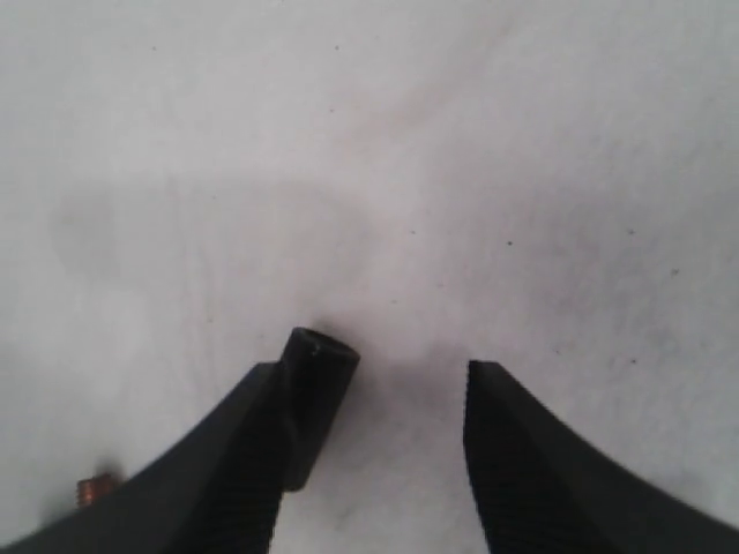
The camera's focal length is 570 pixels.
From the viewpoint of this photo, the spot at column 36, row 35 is 18 cm away.
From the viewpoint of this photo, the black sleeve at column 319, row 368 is 13 cm away.
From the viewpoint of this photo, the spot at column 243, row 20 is 16 cm away.
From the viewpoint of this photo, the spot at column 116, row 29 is 17 cm away.
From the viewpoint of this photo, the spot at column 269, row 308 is 15 cm away.
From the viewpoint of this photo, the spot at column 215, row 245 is 16 cm away.
